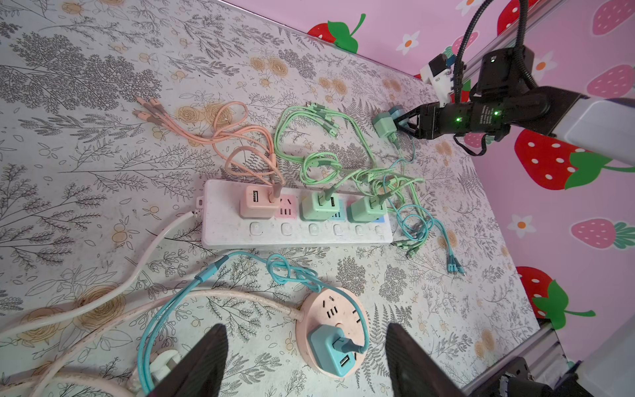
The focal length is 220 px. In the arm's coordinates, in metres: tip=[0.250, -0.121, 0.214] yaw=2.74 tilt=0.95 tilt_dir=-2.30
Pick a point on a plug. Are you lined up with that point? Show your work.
Plug: pixel (327, 339)
Spot straight below the gripper: (232, 322)
Error right in the picture: about 0.088 m
Error up in the picture: about -0.016 m
Picture right, in the arm's axes = (cos(yaw), sin(yaw)) = (cos(2.74), sin(2.74)) = (-0.920, 0.391)
Picture up, in the arm's axes = (-sin(yaw), cos(yaw)) = (-0.391, -0.920)
Move = error right * picture right + error up * picture up = 0.088 * (-0.920, 0.391) + (-0.016) * (-0.391, -0.920) = (-0.075, 0.049) m
Target = tip + move = (0.250, -0.121) + (-0.075, 0.049) = (0.175, -0.072) m
Length of the move = sqrt((-0.075)^2 + 0.049^2) = 0.090 m
Lined up (within 0.02 m)? 0.090 >= 0.02, so no
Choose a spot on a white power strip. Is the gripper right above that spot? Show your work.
White power strip: pixel (230, 230)
Spot straight below the gripper: (232, 322)
Error right in the picture: about -0.019 m
Error up in the picture: about 0.094 m
Picture right, in the arm's axes = (cos(yaw), sin(yaw)) = (cos(2.74), sin(2.74)) = (-0.920, 0.391)
Picture up, in the arm's axes = (-sin(yaw), cos(yaw)) = (-0.391, -0.920)
Move = error right * picture right + error up * picture up = -0.019 * (-0.920, 0.391) + 0.094 * (-0.391, -0.920) = (-0.019, -0.094) m
Target = tip + move = (0.250, -0.121) + (-0.019, -0.094) = (0.231, -0.215) m
Length of the move = sqrt((-0.019)^2 + (-0.094)^2) = 0.096 m
Lined up (within 0.02 m)? 0.096 >= 0.02, so no
